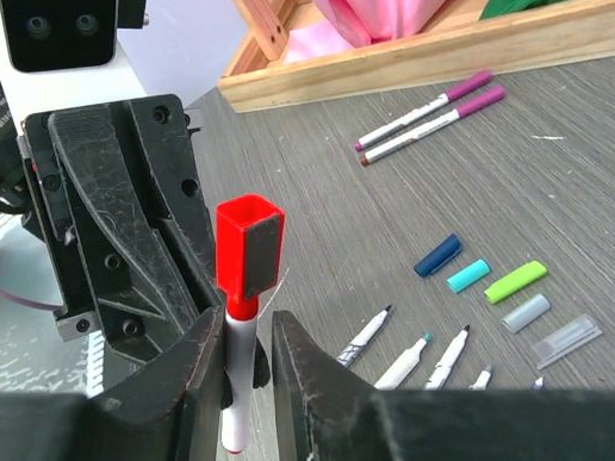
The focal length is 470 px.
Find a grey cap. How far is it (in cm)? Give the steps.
Position in the image: (521, 316)
Opposite edges: (507, 327), (545, 299)
Span in the image = sqrt((545 - 507)**2 + (327 - 299)**2) = 47 px
True span ~ 3.1 cm
Distance from the camera = focal length * true span / span in the image = 470 * 3.1 / 47 = 31.0 cm
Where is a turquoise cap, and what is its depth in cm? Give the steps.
Position in the image: (477, 269)
Opposite edges: (449, 287), (487, 264)
Span in the image = sqrt((487 - 449)**2 + (287 - 264)**2) = 44 px
True span ~ 3.2 cm
Distance from the camera = focal length * true span / span in the image = 470 * 3.2 / 44 = 34.2 cm
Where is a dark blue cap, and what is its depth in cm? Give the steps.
Position in the image: (447, 250)
Opposite edges: (418, 275), (459, 240)
Span in the image = sqrt((459 - 418)**2 + (275 - 240)**2) = 54 px
True span ~ 4.1 cm
Distance from the camera = focal length * true span / span in the image = 470 * 4.1 / 54 = 35.7 cm
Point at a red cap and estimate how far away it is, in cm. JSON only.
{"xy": [249, 222], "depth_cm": 10.7}
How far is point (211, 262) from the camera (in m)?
0.169
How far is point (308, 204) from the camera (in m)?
0.491
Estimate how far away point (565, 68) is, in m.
0.409
